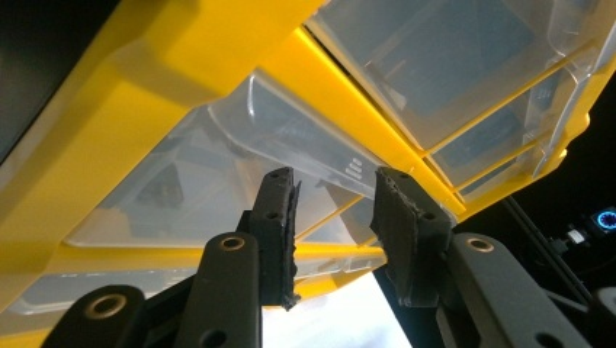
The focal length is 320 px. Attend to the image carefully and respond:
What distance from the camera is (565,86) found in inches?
6.16

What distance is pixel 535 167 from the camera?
0.952ft

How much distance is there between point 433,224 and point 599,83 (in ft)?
0.499

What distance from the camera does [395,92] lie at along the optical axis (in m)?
0.115

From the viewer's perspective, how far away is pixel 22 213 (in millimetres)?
68

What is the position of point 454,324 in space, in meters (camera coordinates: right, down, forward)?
(0.032, 0.033, 0.067)

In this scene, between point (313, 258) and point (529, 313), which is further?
point (313, 258)

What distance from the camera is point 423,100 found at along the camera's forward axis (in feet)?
0.417

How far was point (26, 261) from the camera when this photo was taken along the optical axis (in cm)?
8.2

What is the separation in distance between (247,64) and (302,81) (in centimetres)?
2.3

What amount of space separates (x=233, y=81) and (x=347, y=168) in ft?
0.195

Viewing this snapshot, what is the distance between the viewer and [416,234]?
75 millimetres

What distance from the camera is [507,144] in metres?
0.220

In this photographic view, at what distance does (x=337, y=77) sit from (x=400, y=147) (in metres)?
0.051

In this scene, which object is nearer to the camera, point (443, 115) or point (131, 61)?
point (131, 61)

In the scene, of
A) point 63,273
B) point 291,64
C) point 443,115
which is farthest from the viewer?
point 443,115

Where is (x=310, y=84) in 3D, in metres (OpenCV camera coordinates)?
(0.001, -0.023, 0.081)

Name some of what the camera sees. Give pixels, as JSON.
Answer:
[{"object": "clear drawer", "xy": [240, 166]}]
